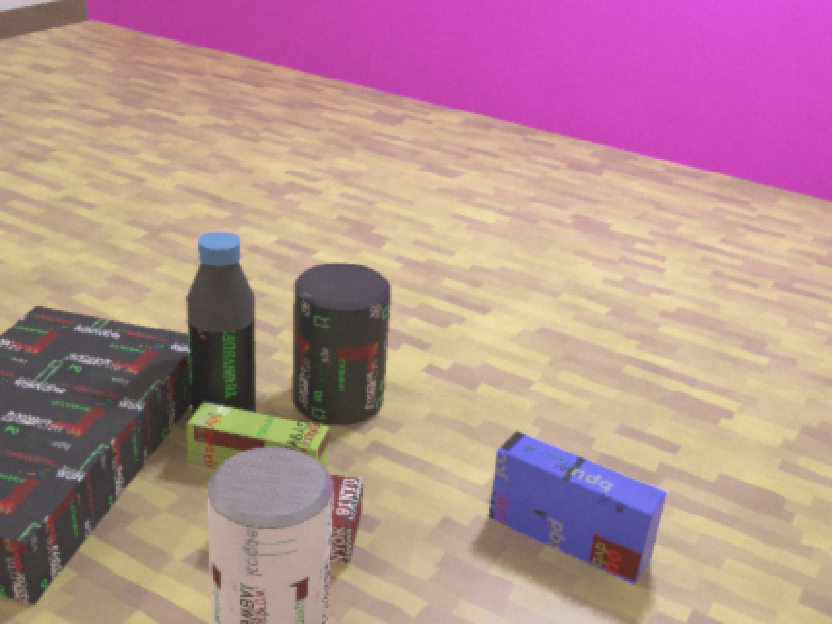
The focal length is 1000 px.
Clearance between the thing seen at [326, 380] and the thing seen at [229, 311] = 30 mm
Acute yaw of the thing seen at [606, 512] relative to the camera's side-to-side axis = 32 degrees
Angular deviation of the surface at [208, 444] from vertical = 0 degrees
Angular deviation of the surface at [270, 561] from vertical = 0 degrees
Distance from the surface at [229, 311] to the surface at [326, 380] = 96 mm
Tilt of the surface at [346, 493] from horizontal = 1 degree
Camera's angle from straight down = 61 degrees
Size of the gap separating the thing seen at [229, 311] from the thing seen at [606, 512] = 201 mm
